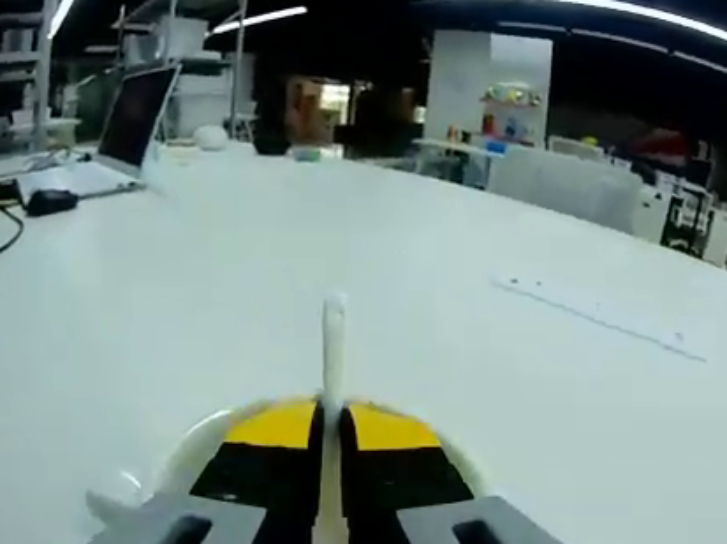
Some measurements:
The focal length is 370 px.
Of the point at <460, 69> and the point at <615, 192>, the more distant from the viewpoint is the point at <460, 69>.
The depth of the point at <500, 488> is 0.166 m.
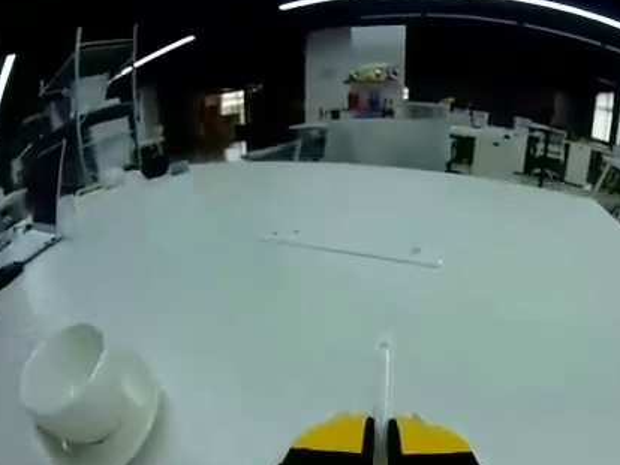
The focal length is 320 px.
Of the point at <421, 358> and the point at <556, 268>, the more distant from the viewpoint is the point at <556, 268>.
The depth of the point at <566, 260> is 0.366 m.
